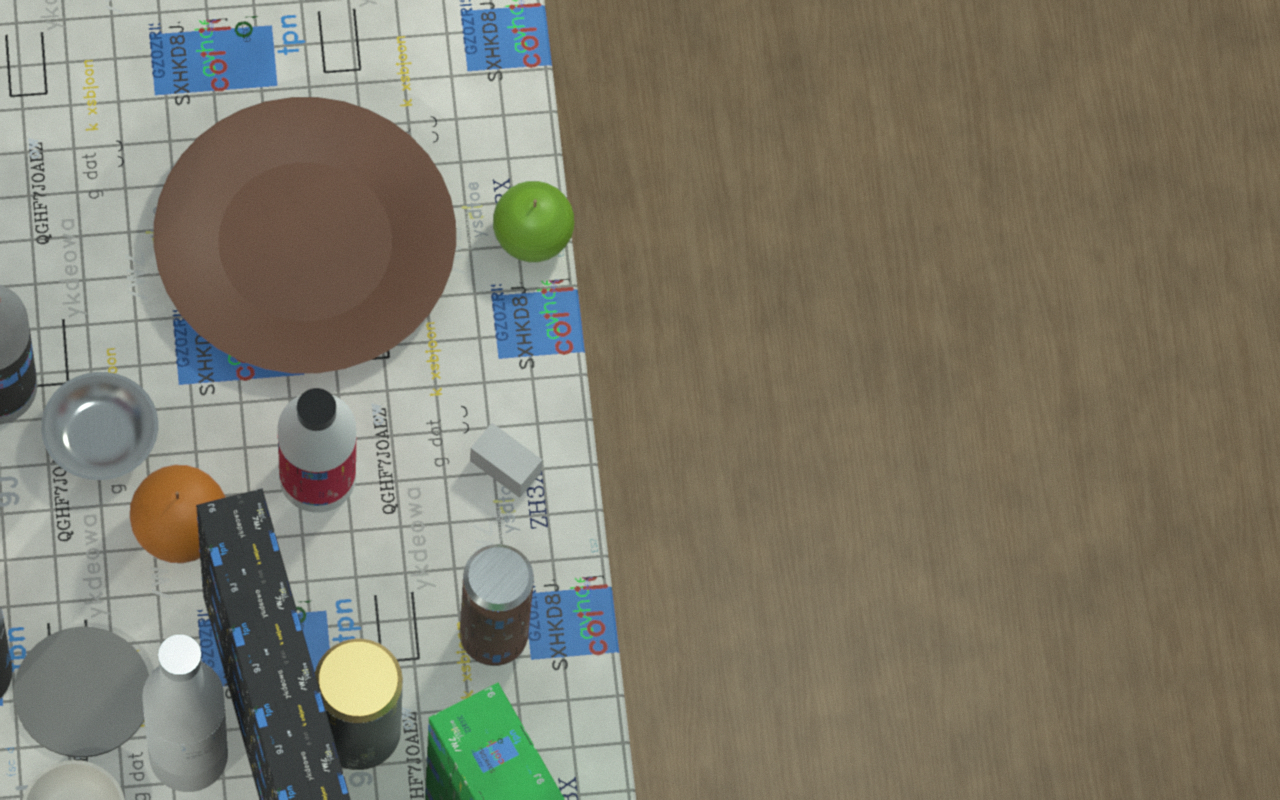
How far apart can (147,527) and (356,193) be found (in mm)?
347

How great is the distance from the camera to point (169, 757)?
3.829 metres

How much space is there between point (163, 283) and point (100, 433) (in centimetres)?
13.1

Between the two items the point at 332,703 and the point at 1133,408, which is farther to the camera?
the point at 1133,408

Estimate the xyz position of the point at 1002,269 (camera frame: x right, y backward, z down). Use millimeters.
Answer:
(361, -5113, -130)

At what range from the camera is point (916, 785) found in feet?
16.094

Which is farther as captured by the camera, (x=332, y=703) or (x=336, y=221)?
(x=336, y=221)

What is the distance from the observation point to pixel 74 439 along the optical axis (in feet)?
13.120

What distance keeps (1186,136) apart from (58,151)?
148.6 cm

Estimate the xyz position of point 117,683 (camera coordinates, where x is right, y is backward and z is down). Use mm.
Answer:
(-399, -3926, 216)

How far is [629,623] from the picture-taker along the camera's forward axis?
4.952 metres

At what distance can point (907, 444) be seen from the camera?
503.7 cm

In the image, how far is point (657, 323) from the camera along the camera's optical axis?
16.638ft

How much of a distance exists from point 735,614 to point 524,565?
1137 mm

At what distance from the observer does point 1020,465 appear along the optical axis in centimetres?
503.5

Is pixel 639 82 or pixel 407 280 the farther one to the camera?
pixel 639 82

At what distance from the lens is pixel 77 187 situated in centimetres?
408.4

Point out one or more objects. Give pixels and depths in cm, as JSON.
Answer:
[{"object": "can", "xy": [496, 604], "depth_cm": 382.9}]
